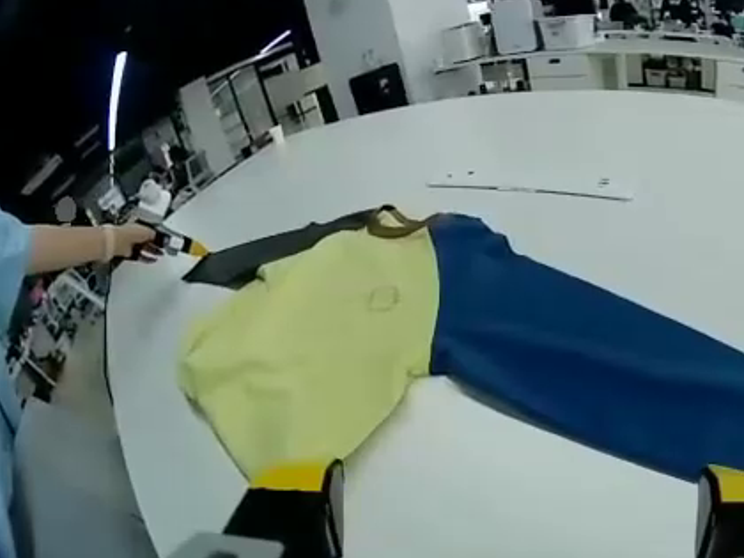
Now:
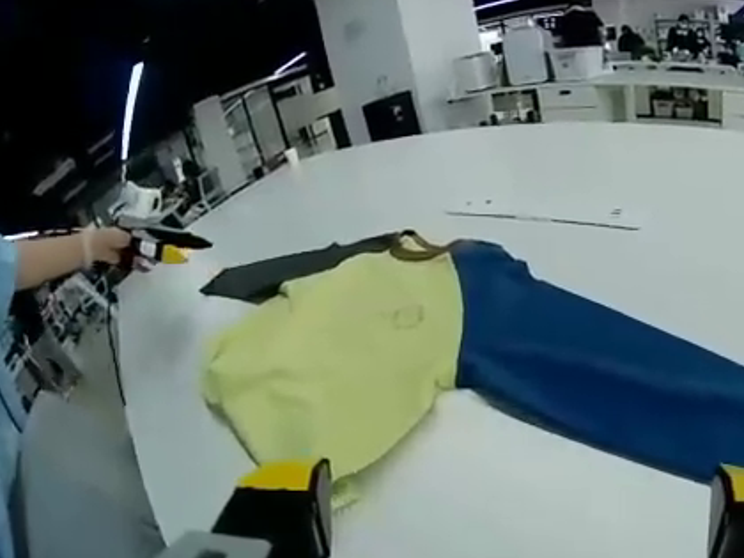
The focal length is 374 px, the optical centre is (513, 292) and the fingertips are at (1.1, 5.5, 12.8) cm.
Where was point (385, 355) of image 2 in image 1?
[358, 340]
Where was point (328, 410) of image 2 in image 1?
[304, 401]
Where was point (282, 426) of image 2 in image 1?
[257, 419]
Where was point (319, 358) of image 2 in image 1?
[295, 346]
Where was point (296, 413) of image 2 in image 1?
[272, 405]
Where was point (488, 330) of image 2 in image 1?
[464, 311]
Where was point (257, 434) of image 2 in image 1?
[231, 428]
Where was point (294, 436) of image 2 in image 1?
[270, 430]
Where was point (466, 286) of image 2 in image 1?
[443, 263]
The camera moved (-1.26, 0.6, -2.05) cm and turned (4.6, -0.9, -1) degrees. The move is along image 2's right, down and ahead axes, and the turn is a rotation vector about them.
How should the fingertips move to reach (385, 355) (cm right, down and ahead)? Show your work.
Match in image 1: (358, 340)
Lens distortion: too large to triangulate
Depth ≈ 30.2 cm
Right of the camera ≈ -10.9 cm
Down from the camera ≈ 5.4 cm
From the fingertips = (right, down, depth) - fingertips = (-10.9, 5.4, 30.2) - (1.1, 5.5, 12.8) = (-12.0, -0.1, 17.4) cm
Between the fingers? no
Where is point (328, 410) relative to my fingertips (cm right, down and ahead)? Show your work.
Match in image 1: (304, 401)
Lens distortion: too large to triangulate
Depth ≈ 26.1 cm
Right of the camera ≈ -14.7 cm
Down from the camera ≈ 9.4 cm
From the fingertips = (right, down, depth) - fingertips = (-14.7, 9.4, 26.1) - (1.1, 5.5, 12.8) = (-15.8, 3.9, 13.3) cm
Between the fingers? no
